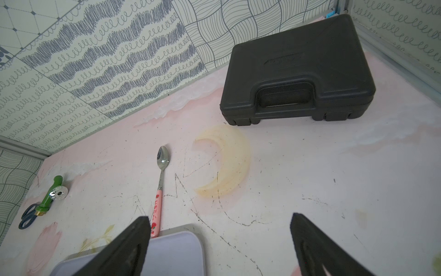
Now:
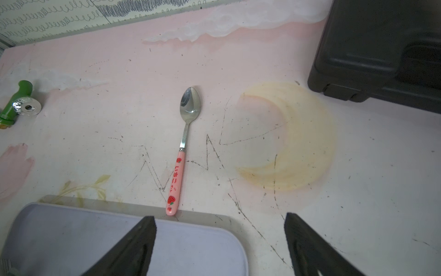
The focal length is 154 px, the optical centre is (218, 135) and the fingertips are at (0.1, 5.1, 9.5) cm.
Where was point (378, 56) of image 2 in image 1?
[243, 100]
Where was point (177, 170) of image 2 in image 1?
[156, 204]
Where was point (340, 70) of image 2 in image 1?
[231, 111]
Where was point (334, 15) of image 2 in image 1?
[224, 84]
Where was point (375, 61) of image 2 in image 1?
[242, 103]
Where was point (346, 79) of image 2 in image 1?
[237, 115]
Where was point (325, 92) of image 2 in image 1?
[237, 124]
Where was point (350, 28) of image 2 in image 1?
[230, 89]
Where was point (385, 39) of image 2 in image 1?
[245, 90]
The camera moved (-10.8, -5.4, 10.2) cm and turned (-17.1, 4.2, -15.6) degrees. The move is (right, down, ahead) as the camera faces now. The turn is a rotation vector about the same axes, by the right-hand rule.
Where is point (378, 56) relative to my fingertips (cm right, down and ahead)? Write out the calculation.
Match in image 1: (243, 100)
Lens distortion: small
Corrected for the turn = (243, 100) rotated by (17.1, -4.2, 15.6) degrees = (250, 56)
Shift in x = 250 - 378 = -128 px
Pixels from centre = 250 - 218 = 32 px
Depth = (focal length * move right - pixels from centre * move ahead) / shift = (154 * (-10.8) - 32 * 10.2) / (-128) = (-1663.2 - 326.4) / (-128) = -1989.6 / (-128) = 15.5 cm
Right of the camera: about 16.1 cm
Down from the camera: about -7.5 cm
Offset = (right, down, depth) - fingertips = (16.1, -7.5, 15.5) - (0.1, 5.1, 9.5) = (16.0, -12.6, 6.0) cm
If I closed now, would that point be between the fingertips? no
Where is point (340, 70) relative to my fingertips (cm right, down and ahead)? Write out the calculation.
Match in image 1: (231, 111)
Lens distortion: small
Corrected for the turn = (231, 111) rotated by (17.1, -4.2, 15.6) degrees = (234, 64)
Shift in x = 234 - 340 = -106 px
Pixels from centre = 234 - 218 = 16 px
Depth = (focal length * move right - pixels from centre * move ahead) / shift = (154 * (-10.8) - 16 * 10.2) / (-106) = (-1663.2 - 163.2) / (-106) = -1826.4 / (-106) = 17.2 cm
Right of the camera: about 13.7 cm
Down from the camera: about -6.8 cm
Offset = (right, down, depth) - fingertips = (13.7, -6.8, 17.2) - (0.1, 5.1, 9.5) = (13.6, -11.9, 7.7) cm
If I closed now, would that point be between the fingertips? no
